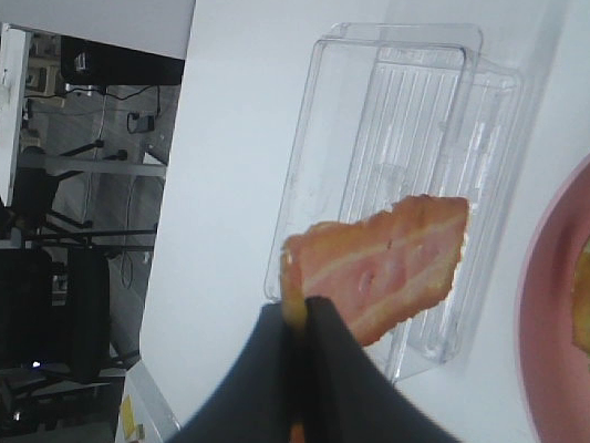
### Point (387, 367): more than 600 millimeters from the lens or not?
no

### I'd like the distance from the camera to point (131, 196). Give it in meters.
Its depth is about 3.211 meters.

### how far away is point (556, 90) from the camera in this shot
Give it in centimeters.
Maybe 28.0 centimeters.

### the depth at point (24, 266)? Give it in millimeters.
Close to 2327 millimeters.

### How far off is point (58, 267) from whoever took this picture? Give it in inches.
About 95.2 inches.

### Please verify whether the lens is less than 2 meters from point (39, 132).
no

